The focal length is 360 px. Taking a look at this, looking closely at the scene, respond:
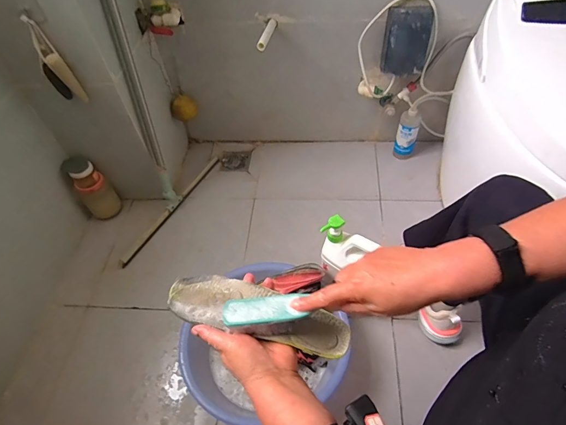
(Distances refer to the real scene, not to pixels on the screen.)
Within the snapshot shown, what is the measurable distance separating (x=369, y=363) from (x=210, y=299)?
0.485m

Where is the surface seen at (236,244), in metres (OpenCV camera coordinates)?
(-0.136, 0.100, 1.059)

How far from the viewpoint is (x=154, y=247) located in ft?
3.432

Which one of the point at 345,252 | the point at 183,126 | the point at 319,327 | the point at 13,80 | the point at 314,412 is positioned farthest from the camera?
the point at 183,126

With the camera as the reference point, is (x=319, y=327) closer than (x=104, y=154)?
Yes

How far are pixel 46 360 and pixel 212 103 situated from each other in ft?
2.900

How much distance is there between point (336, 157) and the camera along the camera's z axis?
1211 millimetres

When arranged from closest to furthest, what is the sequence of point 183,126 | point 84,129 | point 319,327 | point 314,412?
point 314,412 → point 319,327 → point 84,129 → point 183,126

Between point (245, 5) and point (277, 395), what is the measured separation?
3.182 feet

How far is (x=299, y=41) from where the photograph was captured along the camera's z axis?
105.0 centimetres

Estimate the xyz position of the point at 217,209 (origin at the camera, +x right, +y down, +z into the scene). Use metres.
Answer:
(-0.205, -0.005, 1.141)

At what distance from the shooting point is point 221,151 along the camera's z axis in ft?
4.341

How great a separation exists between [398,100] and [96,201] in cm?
96.8

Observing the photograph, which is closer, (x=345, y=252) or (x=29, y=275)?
(x=345, y=252)

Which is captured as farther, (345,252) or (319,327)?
(345,252)

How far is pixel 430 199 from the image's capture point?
3.639 ft

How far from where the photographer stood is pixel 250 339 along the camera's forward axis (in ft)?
1.297

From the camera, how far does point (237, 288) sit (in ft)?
1.523

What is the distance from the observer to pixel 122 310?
940mm

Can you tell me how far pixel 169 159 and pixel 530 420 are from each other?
1.074 metres

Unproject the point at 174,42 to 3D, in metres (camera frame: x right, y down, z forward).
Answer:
(-0.307, -0.476, 1.084)

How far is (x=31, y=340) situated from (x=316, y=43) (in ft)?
3.526

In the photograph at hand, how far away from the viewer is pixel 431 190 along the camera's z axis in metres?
1.136
